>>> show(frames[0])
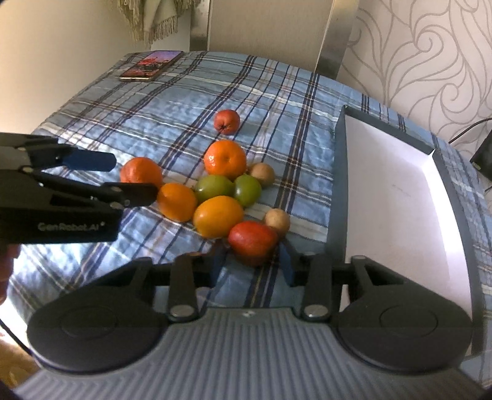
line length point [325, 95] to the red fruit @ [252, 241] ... 336 millimeters
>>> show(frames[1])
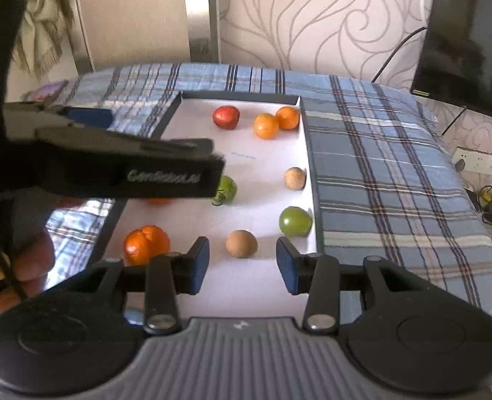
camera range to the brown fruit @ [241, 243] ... 218 millimeters
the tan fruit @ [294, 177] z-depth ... 273 millimeters
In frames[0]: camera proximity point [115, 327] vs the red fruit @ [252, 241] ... point [115, 327]
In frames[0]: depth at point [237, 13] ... 426 millimeters
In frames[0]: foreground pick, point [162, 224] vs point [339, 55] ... point [162, 224]
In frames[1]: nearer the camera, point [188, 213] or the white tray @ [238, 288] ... the white tray @ [238, 288]
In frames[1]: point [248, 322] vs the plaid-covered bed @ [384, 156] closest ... point [248, 322]
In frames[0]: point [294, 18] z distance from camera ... 397 millimeters
